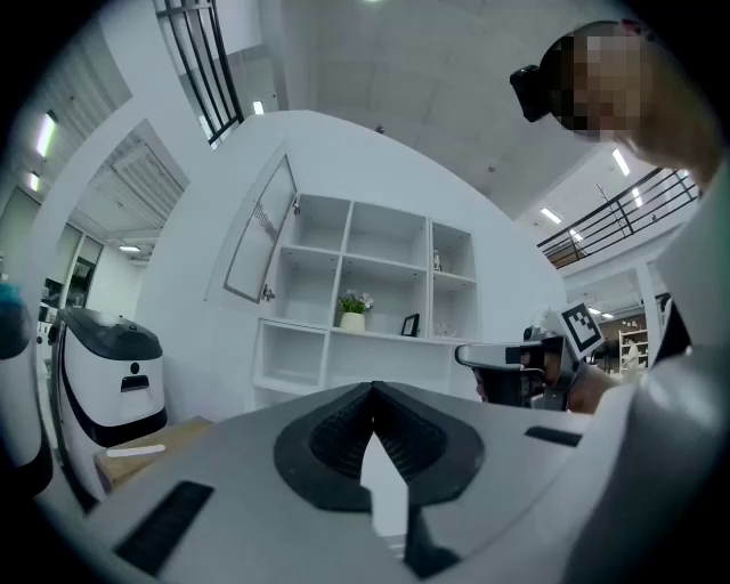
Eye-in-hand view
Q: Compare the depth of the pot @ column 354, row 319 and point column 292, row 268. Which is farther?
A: Point column 292, row 268 is the farther one.
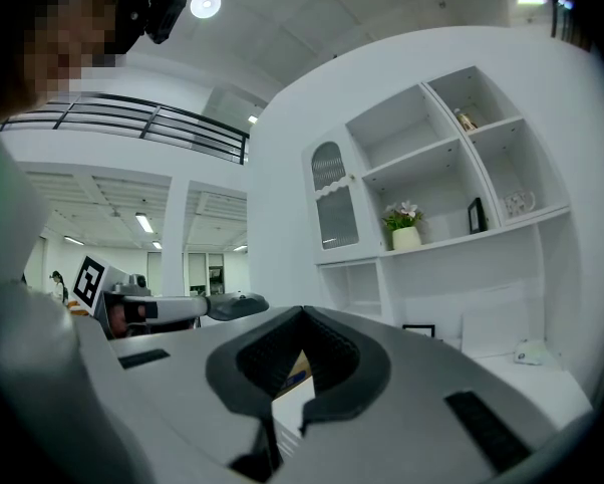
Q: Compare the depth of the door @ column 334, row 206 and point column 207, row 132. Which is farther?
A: Point column 207, row 132 is the farther one.
